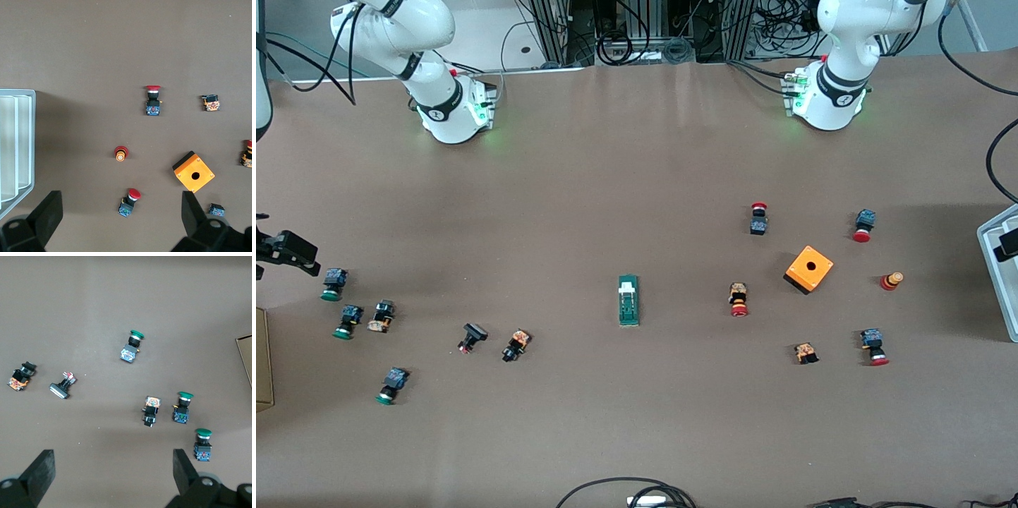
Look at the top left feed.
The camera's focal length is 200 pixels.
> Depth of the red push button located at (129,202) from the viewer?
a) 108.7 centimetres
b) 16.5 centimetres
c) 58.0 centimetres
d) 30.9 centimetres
c
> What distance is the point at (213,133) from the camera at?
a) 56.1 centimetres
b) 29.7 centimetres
a
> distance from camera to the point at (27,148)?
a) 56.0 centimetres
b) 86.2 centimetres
a
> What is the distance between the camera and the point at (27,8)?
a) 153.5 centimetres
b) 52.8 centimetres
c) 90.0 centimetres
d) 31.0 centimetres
b
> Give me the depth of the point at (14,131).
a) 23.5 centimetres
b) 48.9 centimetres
b
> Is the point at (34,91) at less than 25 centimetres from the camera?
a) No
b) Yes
a
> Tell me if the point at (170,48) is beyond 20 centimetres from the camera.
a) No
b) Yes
b
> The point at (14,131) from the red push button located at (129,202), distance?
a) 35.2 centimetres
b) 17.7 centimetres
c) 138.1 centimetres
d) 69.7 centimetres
a
